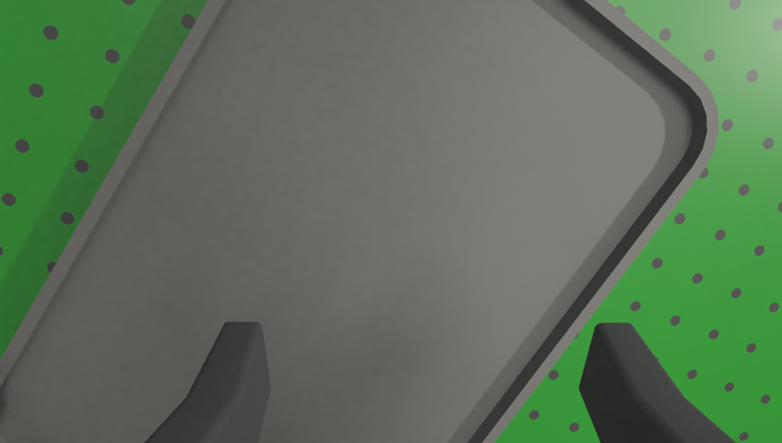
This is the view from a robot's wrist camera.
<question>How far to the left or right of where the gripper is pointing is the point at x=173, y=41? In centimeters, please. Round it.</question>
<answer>8 left</answer>
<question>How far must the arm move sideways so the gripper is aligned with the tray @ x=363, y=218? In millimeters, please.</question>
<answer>17 left</answer>
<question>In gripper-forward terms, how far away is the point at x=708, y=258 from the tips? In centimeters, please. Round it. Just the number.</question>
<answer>10</answer>
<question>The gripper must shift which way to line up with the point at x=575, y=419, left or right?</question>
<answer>right</answer>
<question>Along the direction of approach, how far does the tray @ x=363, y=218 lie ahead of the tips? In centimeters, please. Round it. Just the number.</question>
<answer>9</answer>
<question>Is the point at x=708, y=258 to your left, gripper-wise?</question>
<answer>no</answer>
